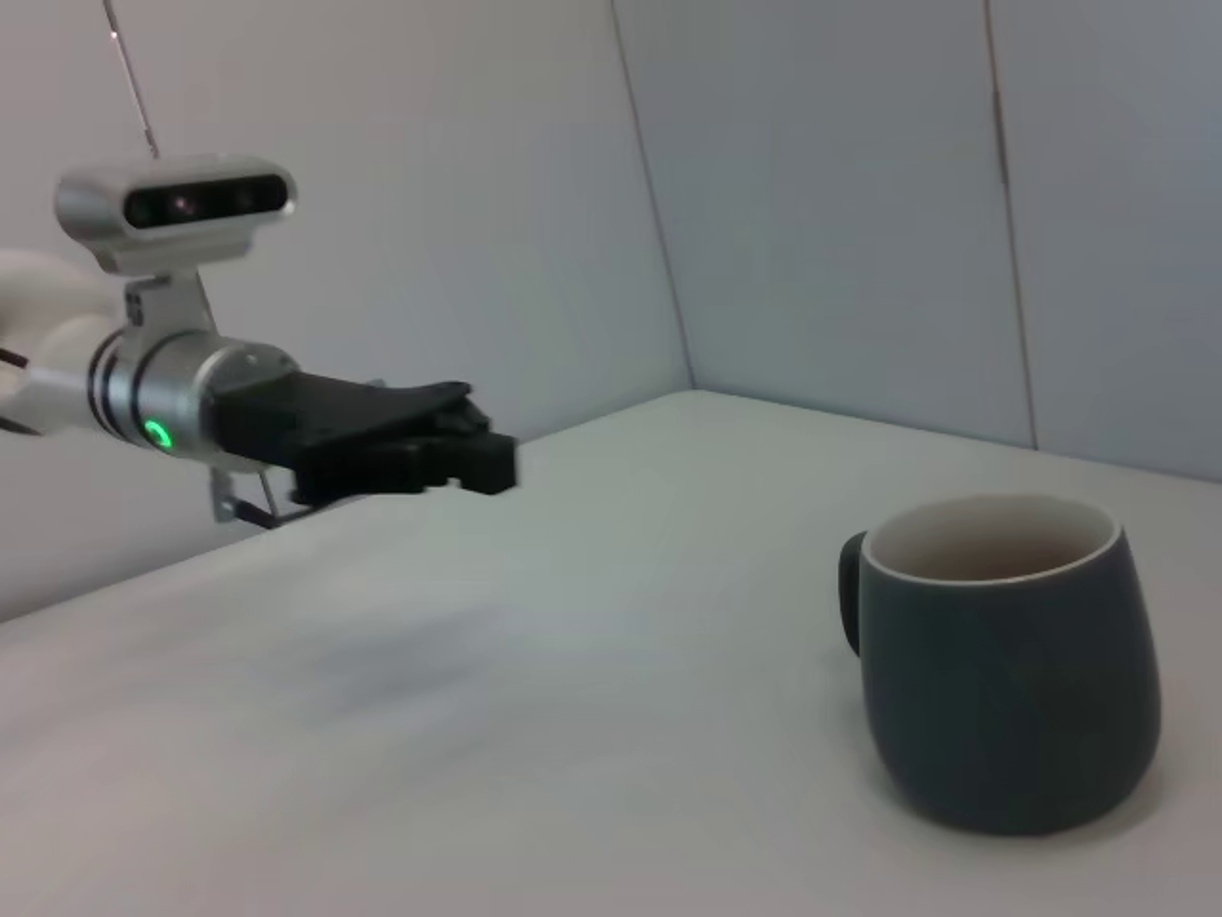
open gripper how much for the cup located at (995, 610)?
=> Somewhere near 3.6 in.
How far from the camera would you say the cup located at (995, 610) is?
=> Depth: 13.5 in.
